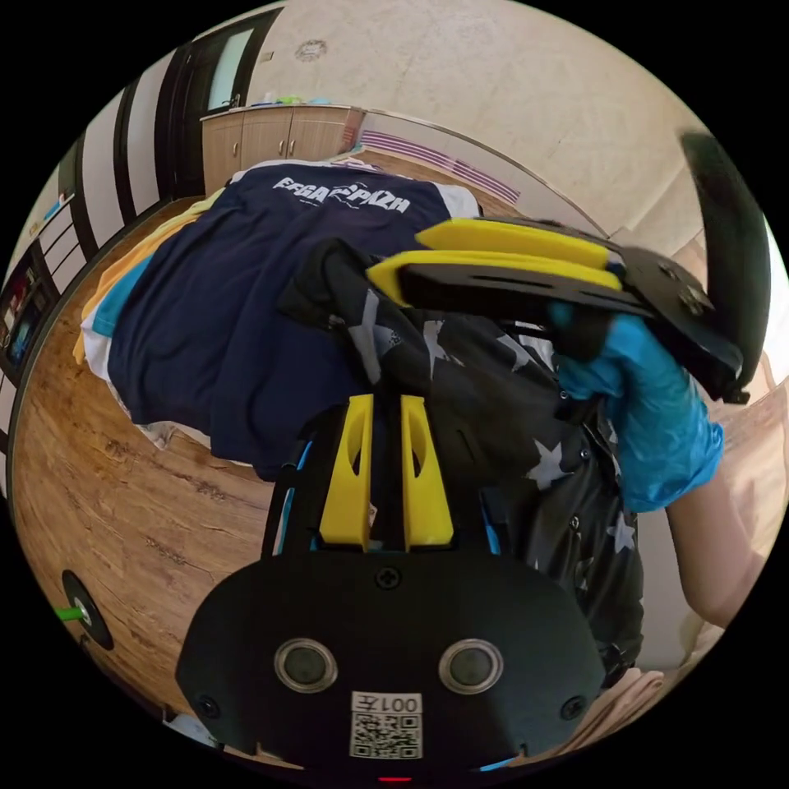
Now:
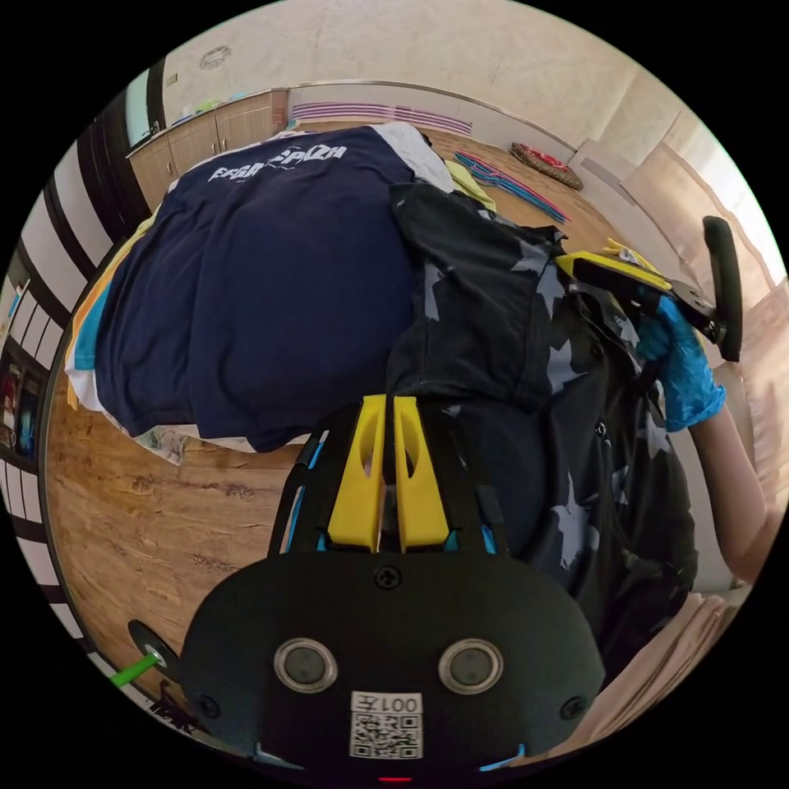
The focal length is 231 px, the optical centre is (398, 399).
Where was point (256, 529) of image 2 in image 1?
[219, 533]
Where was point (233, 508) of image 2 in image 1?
[201, 506]
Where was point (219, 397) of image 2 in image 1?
[240, 424]
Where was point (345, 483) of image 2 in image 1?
moved
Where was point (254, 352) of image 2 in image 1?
[287, 395]
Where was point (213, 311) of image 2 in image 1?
[254, 340]
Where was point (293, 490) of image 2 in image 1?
on the gripper
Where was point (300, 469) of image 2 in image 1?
on the gripper
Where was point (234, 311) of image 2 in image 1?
[276, 348]
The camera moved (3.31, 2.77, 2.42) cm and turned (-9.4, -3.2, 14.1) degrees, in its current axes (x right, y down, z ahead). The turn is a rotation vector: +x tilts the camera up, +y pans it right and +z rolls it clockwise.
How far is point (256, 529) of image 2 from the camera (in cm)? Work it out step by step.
In image 1: (219, 533)
Lens distortion: too large to triangulate
Estimated depth ≈ 57.5 cm
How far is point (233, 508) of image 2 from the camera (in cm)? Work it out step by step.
In image 1: (201, 506)
Lens distortion: too large to triangulate
Estimated depth ≈ 57.7 cm
